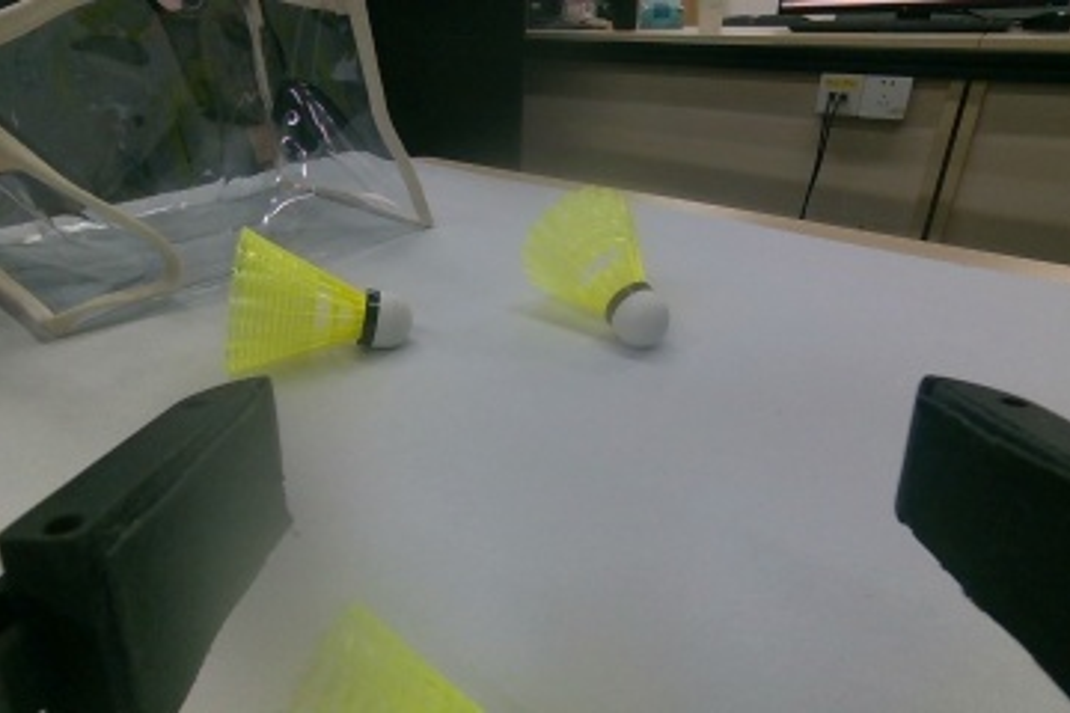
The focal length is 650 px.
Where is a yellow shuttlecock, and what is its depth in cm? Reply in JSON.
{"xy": [581, 254], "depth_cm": 31.3}
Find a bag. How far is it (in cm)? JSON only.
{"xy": [126, 126], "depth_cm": 37.5}
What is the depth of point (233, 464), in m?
0.074
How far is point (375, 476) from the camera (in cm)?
22.4
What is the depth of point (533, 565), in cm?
18.7
